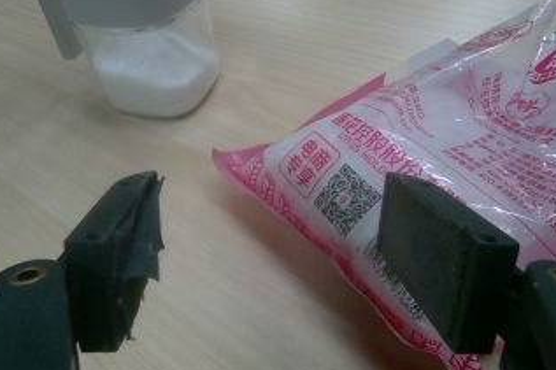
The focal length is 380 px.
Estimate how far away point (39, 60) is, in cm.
33.3
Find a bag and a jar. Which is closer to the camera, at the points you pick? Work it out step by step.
Bag: at (425, 153), depth ≈ 13.9 cm
Jar: at (144, 48), depth ≈ 21.7 cm
Compare the depths: 13.9 < 21.7
Closer: bag
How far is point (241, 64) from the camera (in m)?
0.291
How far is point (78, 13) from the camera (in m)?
0.208
